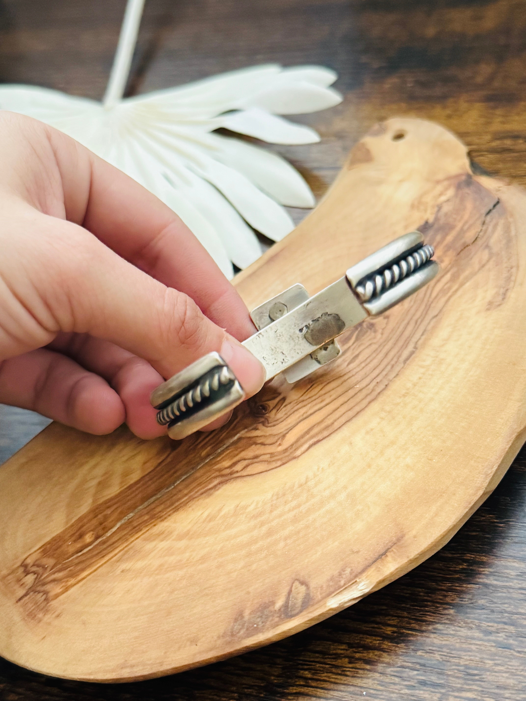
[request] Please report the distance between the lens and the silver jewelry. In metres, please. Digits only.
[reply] 0.204
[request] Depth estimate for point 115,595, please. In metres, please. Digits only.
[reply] 0.183
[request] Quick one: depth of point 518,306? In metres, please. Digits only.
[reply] 0.204
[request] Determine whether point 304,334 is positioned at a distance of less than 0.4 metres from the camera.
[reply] Yes.
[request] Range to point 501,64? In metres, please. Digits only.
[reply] 0.285
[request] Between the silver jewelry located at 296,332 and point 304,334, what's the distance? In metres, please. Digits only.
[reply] 0.002
